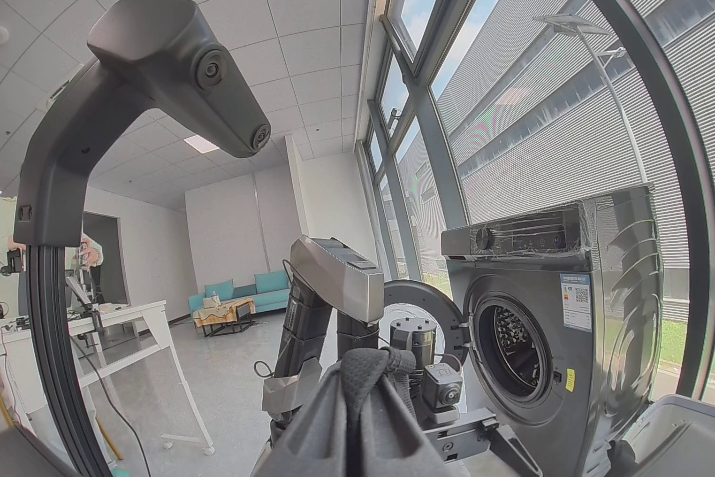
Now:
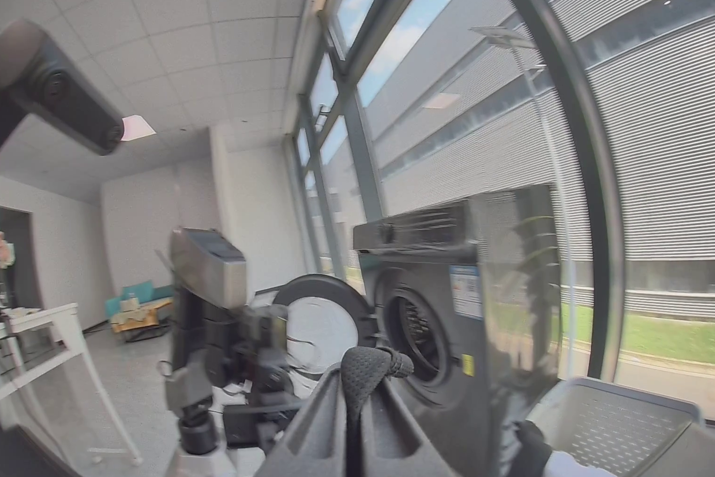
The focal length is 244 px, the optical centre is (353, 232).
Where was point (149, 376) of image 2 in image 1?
[227, 369]
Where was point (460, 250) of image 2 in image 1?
[572, 257]
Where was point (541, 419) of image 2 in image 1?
[633, 439]
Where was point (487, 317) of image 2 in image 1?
[596, 329]
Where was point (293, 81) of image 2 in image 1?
[362, 88]
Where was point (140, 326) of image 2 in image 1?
[220, 322]
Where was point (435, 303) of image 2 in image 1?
[539, 313]
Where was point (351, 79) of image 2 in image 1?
[423, 80]
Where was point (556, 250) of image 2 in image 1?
[655, 258]
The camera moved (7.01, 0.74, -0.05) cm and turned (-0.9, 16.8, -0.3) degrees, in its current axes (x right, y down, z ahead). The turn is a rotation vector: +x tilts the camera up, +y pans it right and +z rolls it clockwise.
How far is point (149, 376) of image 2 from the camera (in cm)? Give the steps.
In image 1: (227, 369)
Lens distortion: too large to triangulate
Estimated depth ≈ 181.4 cm
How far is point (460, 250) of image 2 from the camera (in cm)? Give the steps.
In image 1: (572, 257)
Lens distortion: too large to triangulate
Estimated depth ≈ 44.9 cm
